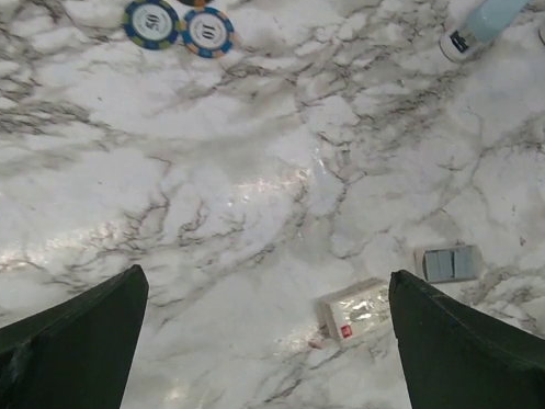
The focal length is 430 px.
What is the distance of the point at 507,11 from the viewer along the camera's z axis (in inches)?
14.04

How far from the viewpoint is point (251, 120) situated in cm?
33.0

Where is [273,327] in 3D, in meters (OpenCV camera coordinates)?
(0.001, 0.090, 0.311)

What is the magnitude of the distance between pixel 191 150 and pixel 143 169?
1.43 inches

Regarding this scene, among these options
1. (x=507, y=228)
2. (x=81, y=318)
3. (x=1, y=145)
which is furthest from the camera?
(x=507, y=228)

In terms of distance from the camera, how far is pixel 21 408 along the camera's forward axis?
0.259 ft

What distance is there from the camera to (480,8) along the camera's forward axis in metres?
0.348

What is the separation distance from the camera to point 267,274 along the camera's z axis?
31.5 cm

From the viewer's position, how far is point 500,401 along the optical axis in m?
0.071

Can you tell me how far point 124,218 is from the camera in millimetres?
294

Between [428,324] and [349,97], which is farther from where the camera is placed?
[349,97]

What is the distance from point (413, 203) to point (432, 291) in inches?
10.07

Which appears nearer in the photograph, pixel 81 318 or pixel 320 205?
pixel 81 318

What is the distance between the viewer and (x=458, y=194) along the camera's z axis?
0.373 meters

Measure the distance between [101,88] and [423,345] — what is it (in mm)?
275

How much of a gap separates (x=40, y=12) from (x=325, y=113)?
0.213 metres

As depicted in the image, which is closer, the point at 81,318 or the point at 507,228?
the point at 81,318

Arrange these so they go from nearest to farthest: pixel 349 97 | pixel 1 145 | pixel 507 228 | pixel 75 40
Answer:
pixel 1 145 → pixel 75 40 → pixel 349 97 → pixel 507 228

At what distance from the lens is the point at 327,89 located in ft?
1.154

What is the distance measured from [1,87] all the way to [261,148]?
0.176m

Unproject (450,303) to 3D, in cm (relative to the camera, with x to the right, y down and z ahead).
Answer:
(4.5, 2.5, 10.6)

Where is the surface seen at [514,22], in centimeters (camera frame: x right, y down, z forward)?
(23.9, -17.9, 42.2)

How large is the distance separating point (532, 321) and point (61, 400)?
40.5 cm
